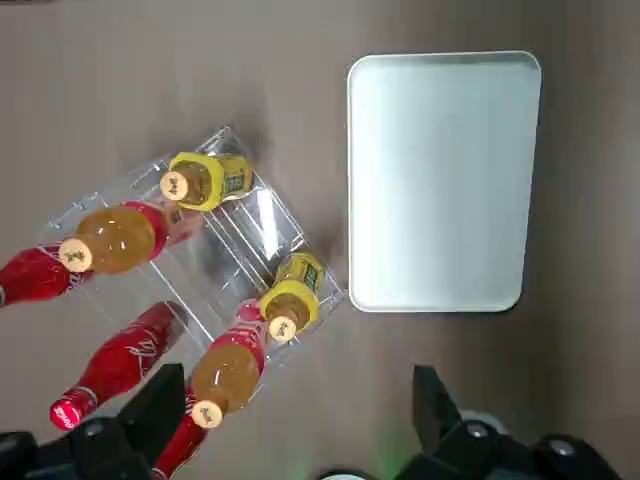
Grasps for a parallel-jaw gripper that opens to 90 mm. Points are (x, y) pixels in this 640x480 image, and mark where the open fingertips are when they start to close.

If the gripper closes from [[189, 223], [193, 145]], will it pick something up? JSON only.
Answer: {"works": true}

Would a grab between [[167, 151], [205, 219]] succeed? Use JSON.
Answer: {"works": true}

